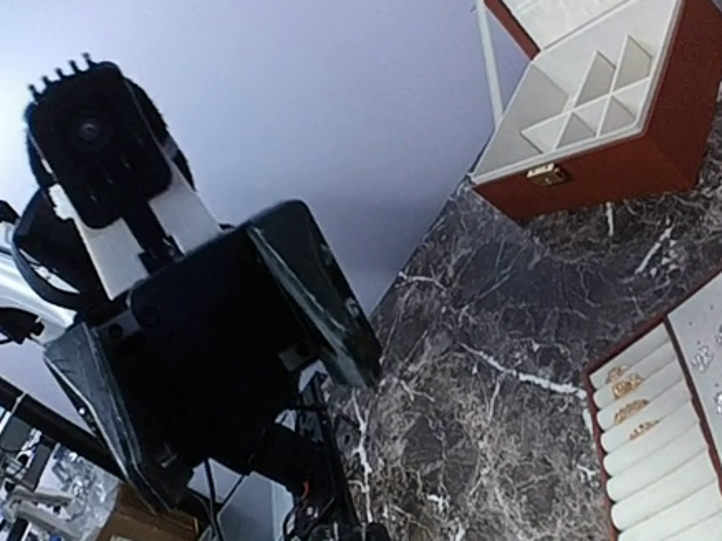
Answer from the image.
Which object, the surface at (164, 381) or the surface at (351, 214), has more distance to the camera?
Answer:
surface at (351, 214)
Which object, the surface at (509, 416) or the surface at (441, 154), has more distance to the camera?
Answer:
surface at (441, 154)
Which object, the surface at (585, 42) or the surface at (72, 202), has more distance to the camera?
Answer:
surface at (585, 42)
